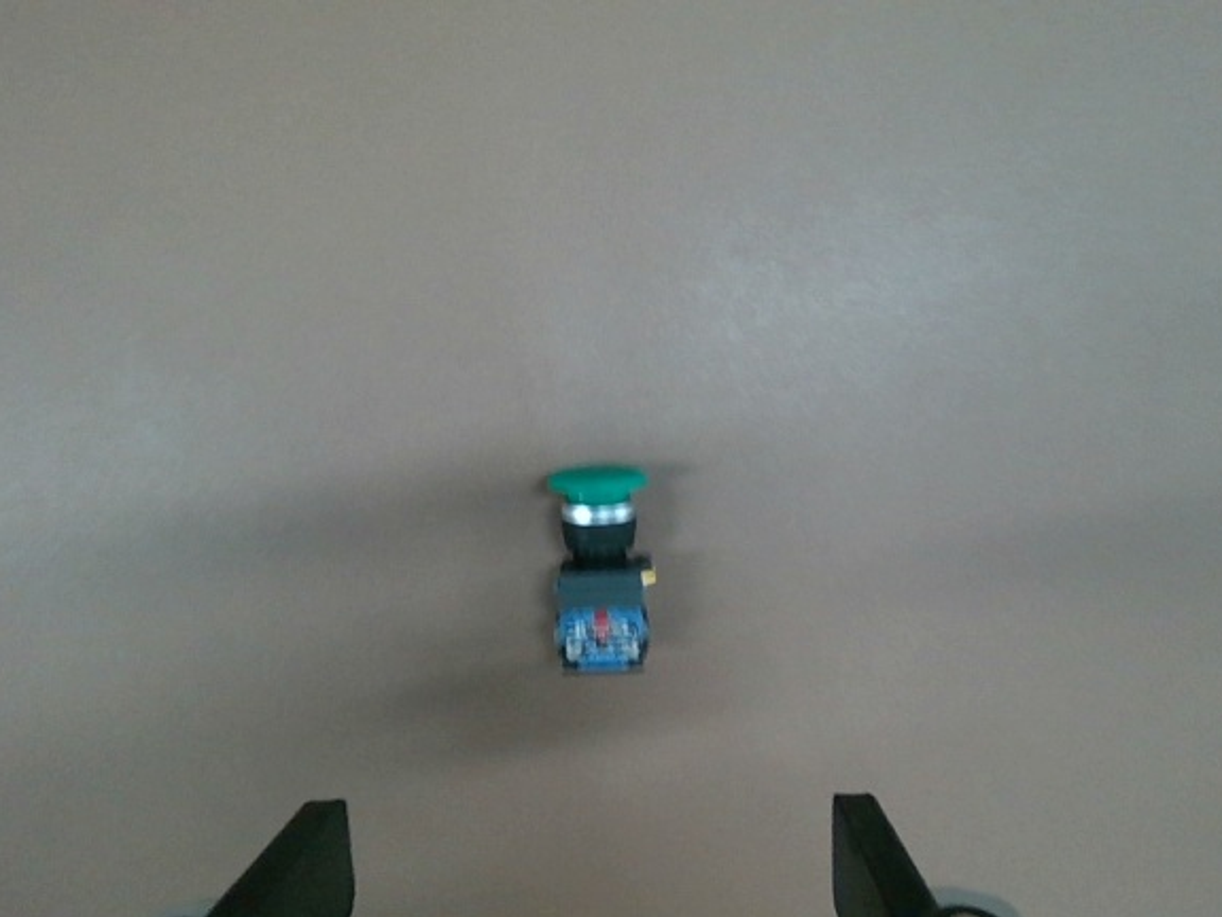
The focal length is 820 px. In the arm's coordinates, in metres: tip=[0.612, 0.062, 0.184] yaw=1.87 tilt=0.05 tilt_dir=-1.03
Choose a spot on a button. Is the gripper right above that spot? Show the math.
Button: at (601, 578)
Going straight down, the gripper lands at: (631, 618)
Error right in the picture ~ -0.011 m
Error up in the picture ~ 0.016 m
Picture right, in the arm's axes = (cos(yaw), sin(yaw)) = (cos(1.87), sin(1.87)) = (-0.295, 0.956)
Picture up, in the arm's axes = (-sin(yaw), cos(yaw)) = (-0.956, -0.295)
Move = error right * picture right + error up * picture up = -0.011 * (-0.295, 0.956) + 0.016 * (-0.956, -0.295) = (-0.012, -0.015) m
New position = tip + move = (0.612, 0.062) + (-0.012, -0.015) = (0.600, 0.047) m
Length of the move = sqrt((-0.012)**2 + (-0.015)**2) = 0.019 m
Lined up (within 0.02 m)? 0.019 < 0.02, so yes
